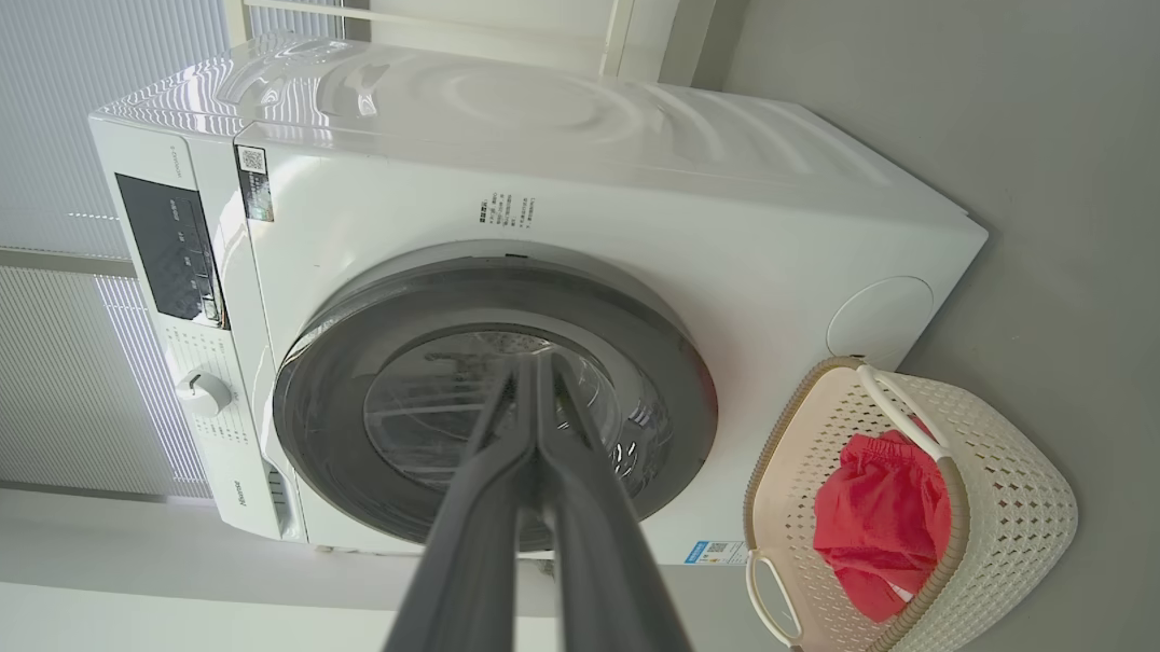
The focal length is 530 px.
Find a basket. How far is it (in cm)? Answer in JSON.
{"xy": [1010, 491], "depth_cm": 38.3}
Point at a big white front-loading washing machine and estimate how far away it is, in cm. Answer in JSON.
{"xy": [416, 214], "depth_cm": 47.9}
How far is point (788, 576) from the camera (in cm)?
61.0
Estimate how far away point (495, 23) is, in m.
1.302
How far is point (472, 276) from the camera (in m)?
0.454
